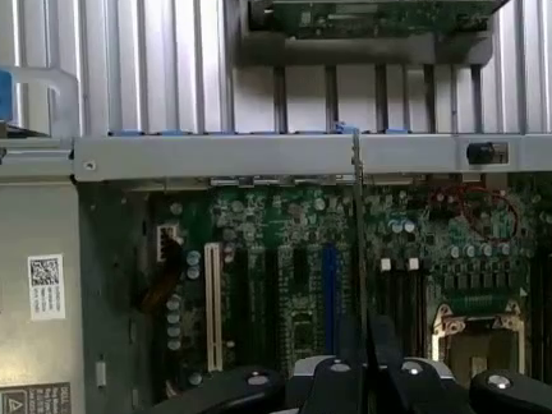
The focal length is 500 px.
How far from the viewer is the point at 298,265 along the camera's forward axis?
0.359 meters

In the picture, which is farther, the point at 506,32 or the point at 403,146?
the point at 506,32

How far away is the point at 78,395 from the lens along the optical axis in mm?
213

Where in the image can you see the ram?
[357,249]

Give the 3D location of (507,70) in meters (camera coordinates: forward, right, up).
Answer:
(0.395, 0.191, 0.113)

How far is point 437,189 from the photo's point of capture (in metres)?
0.368

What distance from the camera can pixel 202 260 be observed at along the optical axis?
35.9 cm

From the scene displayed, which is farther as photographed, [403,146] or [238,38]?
[238,38]

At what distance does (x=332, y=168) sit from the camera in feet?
0.692

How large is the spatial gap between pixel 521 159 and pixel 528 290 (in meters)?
0.202

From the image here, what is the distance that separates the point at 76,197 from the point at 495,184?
0.271m

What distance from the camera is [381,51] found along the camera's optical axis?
382mm

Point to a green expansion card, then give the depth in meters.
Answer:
(371, 17), 0.325 meters

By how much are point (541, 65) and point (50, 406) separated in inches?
16.27

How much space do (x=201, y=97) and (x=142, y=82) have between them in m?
0.043

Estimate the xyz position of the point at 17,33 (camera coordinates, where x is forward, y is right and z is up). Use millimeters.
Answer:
(362, -179, 121)

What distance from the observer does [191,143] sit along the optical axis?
0.676ft

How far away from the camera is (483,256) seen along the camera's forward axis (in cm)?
37.5

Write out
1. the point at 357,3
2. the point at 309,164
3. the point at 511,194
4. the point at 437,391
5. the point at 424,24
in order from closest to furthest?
the point at 437,391
the point at 309,164
the point at 357,3
the point at 424,24
the point at 511,194
